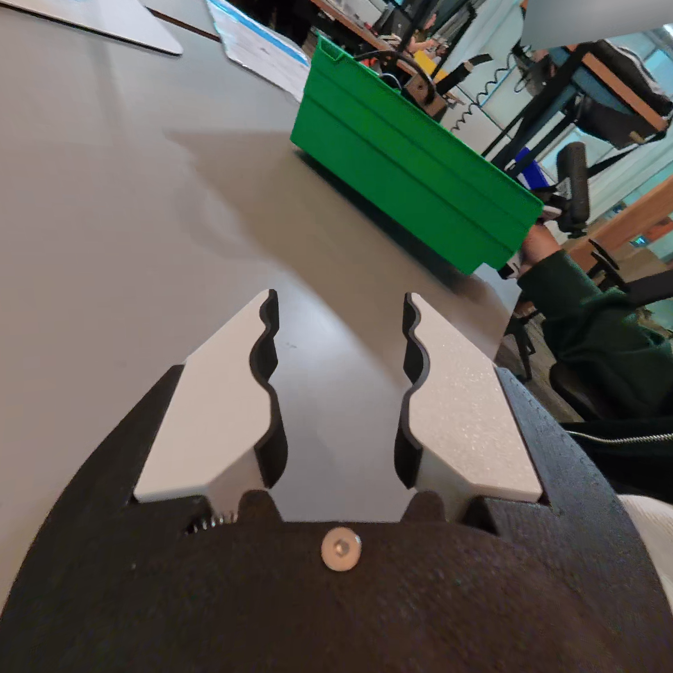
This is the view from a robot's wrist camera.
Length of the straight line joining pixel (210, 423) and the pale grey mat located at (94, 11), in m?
Approximately 0.462 meters
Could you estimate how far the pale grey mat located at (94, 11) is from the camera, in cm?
Approximately 31.6 centimeters
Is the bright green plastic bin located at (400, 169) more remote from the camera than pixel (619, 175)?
No
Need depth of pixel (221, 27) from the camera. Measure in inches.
Approximately 19.6 inches
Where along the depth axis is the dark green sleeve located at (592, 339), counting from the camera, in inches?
Approximately 16.9 inches
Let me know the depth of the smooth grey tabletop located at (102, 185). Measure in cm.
Approximately 21.0 centimeters
